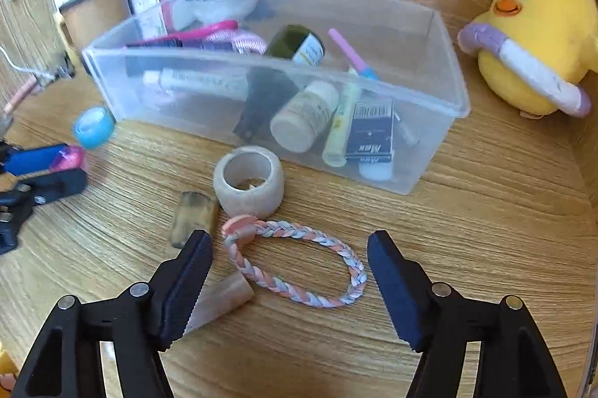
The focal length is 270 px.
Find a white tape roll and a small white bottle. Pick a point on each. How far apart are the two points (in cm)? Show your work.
White tape roll: pixel (248, 162), depth ≈ 15.5 cm
Small white bottle: pixel (302, 121), depth ≈ 14.2 cm
Difference in the image plane ≈ 3.7 cm
Depth difference = 15.5 - 14.2 = 1.3 cm
Total distance = sqrt(difference in the image plane^2 + depth difference^2) = sqrt(3.7^2 + 1.3^2) = 3.9 cm
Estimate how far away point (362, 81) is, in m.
0.109
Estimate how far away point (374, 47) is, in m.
0.239
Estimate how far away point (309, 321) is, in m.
0.115
